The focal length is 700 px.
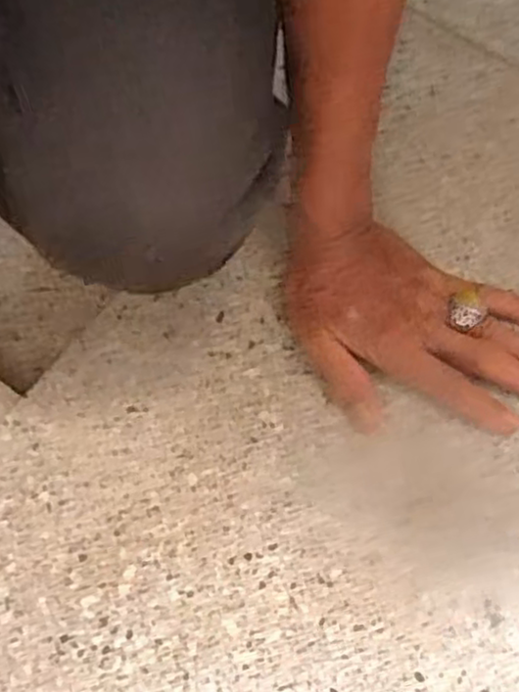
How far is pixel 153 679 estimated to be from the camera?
14.87 inches

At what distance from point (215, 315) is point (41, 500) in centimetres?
15.9

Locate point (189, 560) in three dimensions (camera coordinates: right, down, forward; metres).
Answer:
(-0.042, 0.127, 0.408)

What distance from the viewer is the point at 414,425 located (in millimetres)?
429

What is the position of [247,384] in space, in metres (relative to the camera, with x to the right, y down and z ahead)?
(-0.007, 0.027, 0.458)

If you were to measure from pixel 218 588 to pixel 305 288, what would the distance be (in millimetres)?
188

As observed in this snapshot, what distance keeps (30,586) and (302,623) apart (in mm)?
161

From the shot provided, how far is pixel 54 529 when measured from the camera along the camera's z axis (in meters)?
0.429

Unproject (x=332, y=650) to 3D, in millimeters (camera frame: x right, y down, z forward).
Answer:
(39, 171, 368)

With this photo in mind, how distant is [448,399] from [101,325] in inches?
9.07

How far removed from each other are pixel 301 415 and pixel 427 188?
0.610 feet

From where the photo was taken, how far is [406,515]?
1.324ft

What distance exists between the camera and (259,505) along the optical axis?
1.368ft

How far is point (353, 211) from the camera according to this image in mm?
439

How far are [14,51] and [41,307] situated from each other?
0.224m

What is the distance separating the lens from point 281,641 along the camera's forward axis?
0.376 metres

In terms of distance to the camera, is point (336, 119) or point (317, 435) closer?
point (336, 119)

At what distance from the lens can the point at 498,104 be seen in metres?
0.544

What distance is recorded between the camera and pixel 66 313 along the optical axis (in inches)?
21.09
